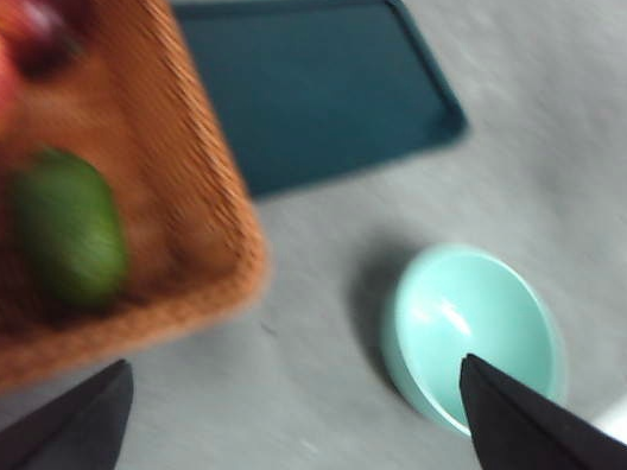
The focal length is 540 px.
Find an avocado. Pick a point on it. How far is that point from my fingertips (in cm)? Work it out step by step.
Where the fingertips would meet: pixel (302, 372), depth ≈ 12.3 cm
Avocado: pixel (71, 228), depth ≈ 26.4 cm
Forward = object depth - fingertip depth = 26.4 - 12.3 = 14.1 cm
Right of the fingertips ≈ -11.2 cm
Down from the fingertips ≈ -3.7 cm
Total distance = √(forward² + right² + down²) = √(14.1² + (-11.2)² + (-3.7)²) = 18.4 cm
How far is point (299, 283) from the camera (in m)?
0.369
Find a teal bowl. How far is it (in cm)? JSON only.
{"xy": [474, 331], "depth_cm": 40.4}
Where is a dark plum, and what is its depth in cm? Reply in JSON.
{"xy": [27, 18], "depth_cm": 29.7}
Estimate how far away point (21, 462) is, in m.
0.082
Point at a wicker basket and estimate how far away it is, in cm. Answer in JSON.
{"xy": [207, 195], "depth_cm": 31.6}
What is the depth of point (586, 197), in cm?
51.6
